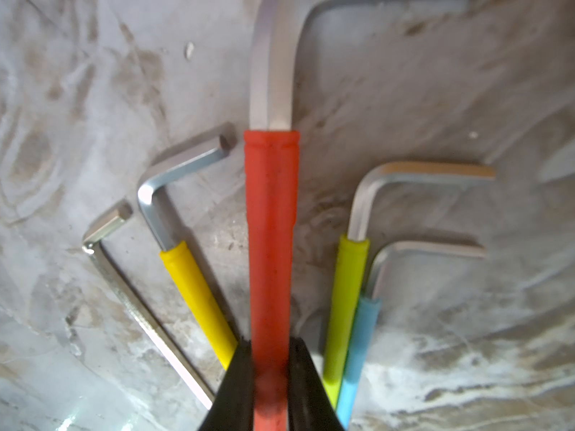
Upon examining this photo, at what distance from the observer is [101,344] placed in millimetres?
117

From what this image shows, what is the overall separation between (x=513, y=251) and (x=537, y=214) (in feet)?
0.036

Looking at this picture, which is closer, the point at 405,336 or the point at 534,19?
the point at 534,19

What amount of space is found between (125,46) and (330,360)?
11.5 cm

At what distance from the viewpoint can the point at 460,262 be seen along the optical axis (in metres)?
0.076

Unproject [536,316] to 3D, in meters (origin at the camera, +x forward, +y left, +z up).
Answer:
(0.080, -0.076, -0.029)

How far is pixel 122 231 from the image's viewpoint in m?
0.088

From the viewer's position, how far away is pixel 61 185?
0.276 feet

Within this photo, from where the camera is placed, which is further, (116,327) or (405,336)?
(116,327)

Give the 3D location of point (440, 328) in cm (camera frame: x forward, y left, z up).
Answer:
(8.6, -5.2, -3.6)

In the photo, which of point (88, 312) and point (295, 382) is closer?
point (295, 382)

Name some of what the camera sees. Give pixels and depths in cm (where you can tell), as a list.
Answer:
- red hex key (270, 224)
- veined marble desktop (43, 149): 7.9 cm
- lime-sleeved key (347, 298): 7.9 cm
- yellow-sleeved key (193, 298): 8.4 cm

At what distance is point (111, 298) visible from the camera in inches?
4.05

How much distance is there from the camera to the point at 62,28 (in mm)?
64

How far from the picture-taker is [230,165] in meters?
0.073

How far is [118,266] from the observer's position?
95 millimetres

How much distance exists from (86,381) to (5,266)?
7.4cm

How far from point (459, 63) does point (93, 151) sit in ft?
0.353
